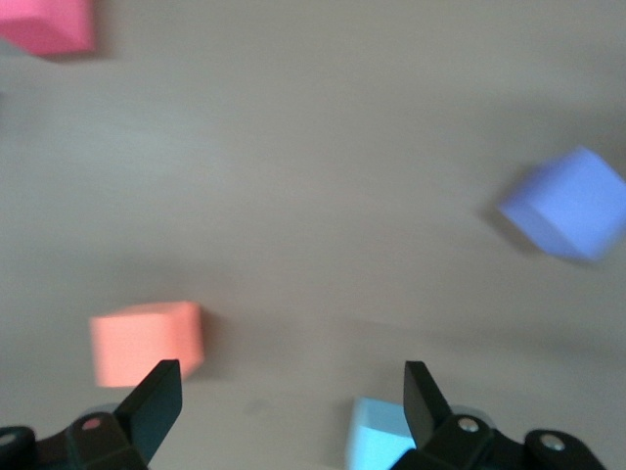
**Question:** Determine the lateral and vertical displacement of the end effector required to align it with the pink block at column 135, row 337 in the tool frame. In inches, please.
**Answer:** left: 5.5 inches, down: 1.3 inches

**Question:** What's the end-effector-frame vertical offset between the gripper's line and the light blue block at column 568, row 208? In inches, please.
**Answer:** up: 2.9 inches

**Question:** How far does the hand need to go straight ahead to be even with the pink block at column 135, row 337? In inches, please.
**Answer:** 5.8 inches

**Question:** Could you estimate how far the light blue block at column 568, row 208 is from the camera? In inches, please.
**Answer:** 11.4 inches

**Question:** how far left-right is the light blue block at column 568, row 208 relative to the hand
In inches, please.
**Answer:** right: 8.0 inches

